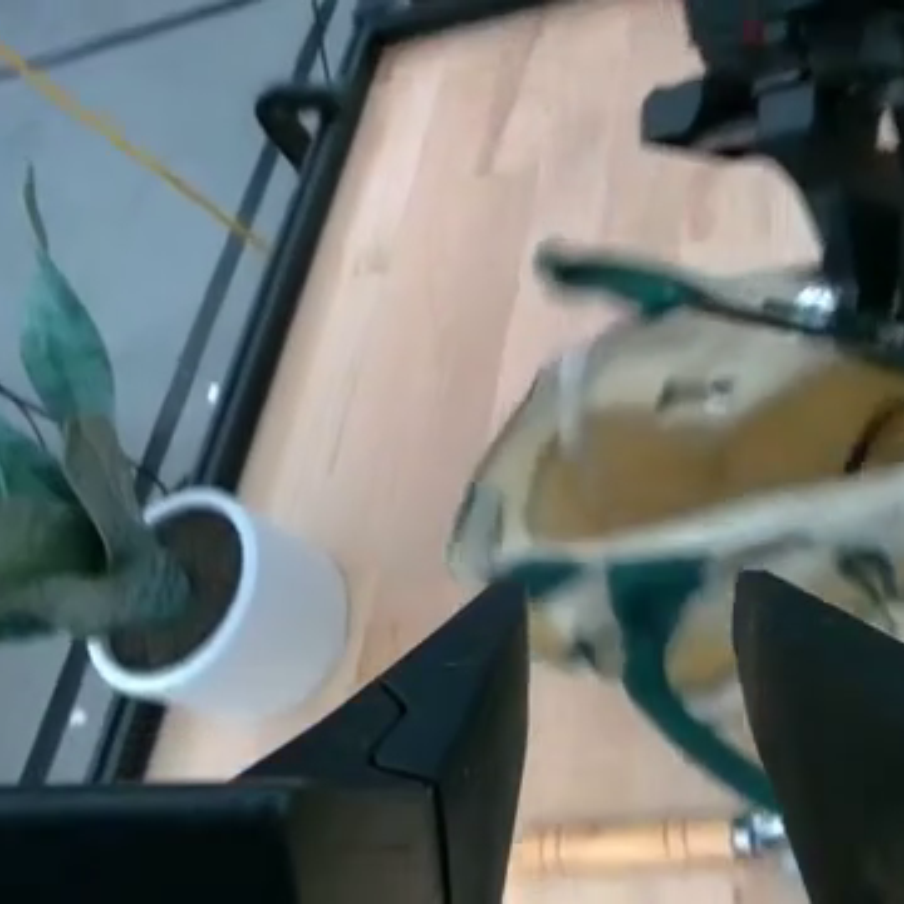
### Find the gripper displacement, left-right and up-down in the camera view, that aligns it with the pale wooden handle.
1.5 inches right; 7.3 inches down.

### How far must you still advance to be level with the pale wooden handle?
Approximately 5.6 inches.

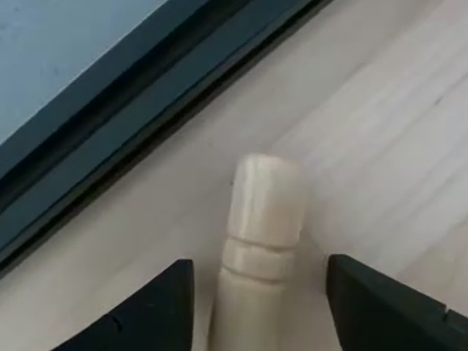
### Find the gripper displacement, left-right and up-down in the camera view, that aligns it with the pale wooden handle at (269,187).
0.0 inches right; 1.0 inches up.

